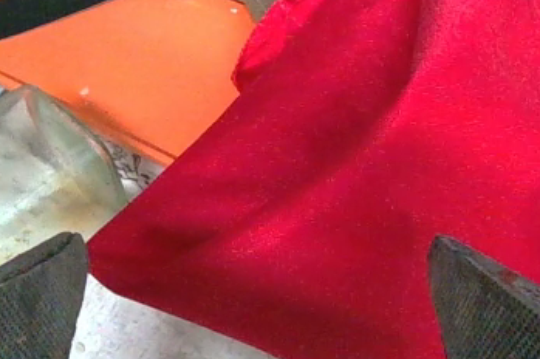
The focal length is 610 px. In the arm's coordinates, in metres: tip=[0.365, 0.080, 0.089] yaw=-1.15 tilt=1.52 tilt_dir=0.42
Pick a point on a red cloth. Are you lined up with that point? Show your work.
Red cloth: at (517, 93)
Going straight down, the gripper lands at: (235, 254)
Error right in the picture ≈ 0.084 m
Error up in the picture ≈ 0.055 m
Picture right, in the arm's axes = (cos(yaw), sin(yaw)) = (cos(-1.15), sin(-1.15)) = (0.408, -0.913)
Picture up, in the arm's axes = (-sin(yaw), cos(yaw)) = (0.913, 0.408)
Move = error right × picture right + error up × picture up = 0.084 × (0.408, -0.913) + 0.055 × (0.913, 0.408) = (0.084, -0.054) m
Goal = tip + move = (0.365, 0.080) + (0.084, -0.054) = (0.449, 0.026) m
Length of the move = √(0.084² + (-0.054)²) = 0.100 m
Lined up (within 0.02 m)? 0.100 ≥ 0.02, so no
